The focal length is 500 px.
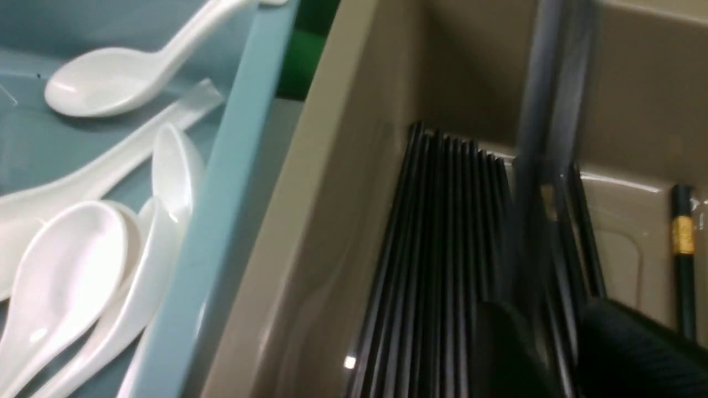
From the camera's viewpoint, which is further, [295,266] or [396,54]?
[396,54]

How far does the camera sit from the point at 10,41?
26.7cm

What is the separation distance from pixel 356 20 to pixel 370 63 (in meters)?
0.015

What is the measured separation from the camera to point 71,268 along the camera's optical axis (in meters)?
0.197

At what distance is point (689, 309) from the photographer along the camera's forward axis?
21.8 centimetres

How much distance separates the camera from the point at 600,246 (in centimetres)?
23.3

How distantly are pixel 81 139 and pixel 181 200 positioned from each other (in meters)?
0.086

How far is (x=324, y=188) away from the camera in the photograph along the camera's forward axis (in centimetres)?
15.6

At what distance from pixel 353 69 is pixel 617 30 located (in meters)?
0.107

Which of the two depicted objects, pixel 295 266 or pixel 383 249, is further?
pixel 383 249

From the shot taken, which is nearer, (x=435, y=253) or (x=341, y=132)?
(x=341, y=132)

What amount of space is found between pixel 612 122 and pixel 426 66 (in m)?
0.090

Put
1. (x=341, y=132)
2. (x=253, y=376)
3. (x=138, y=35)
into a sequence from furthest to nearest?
(x=138, y=35)
(x=341, y=132)
(x=253, y=376)

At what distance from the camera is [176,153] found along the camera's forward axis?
0.209m

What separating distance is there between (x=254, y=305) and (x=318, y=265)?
0.106 ft

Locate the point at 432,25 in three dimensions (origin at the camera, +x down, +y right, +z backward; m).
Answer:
(-0.076, 0.028, -0.208)

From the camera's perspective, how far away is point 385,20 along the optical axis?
0.187 metres

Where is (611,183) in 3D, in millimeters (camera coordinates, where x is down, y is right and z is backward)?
(-12, 121, -247)

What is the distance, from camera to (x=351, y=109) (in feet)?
0.551

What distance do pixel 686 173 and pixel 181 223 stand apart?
0.234 metres

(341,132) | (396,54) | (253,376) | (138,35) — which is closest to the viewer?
(253,376)

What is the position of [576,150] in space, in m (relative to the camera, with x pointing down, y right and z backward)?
(-0.028, 0.102, -0.244)

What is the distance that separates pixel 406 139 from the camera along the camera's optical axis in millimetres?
252
